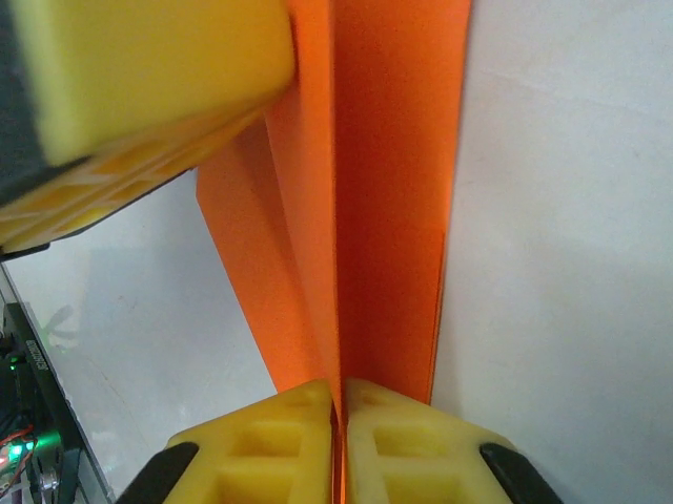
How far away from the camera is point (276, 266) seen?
0.115m

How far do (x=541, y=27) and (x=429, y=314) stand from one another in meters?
0.054

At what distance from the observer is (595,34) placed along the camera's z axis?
0.206 ft

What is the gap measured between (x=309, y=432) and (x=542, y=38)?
76mm

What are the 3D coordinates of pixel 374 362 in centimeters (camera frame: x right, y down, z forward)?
(0.9, 2.4, 9.0)

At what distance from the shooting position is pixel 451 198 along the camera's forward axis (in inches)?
3.15

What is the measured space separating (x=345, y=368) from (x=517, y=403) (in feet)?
0.121

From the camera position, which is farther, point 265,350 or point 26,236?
point 265,350

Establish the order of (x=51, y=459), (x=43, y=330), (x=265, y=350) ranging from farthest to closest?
(x=43, y=330) > (x=51, y=459) > (x=265, y=350)

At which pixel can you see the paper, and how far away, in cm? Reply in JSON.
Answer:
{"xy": [389, 210], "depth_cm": 8.7}

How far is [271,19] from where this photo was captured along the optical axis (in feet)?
0.205

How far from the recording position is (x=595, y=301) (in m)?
0.064

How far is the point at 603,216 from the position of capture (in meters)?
0.063

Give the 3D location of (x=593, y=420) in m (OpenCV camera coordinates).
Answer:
(0.041, 0.027, 0.065)

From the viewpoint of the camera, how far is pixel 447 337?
8.2 cm

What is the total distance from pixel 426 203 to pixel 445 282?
16 mm

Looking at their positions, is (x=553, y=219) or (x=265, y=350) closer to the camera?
(x=553, y=219)

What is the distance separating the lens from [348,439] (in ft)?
0.216
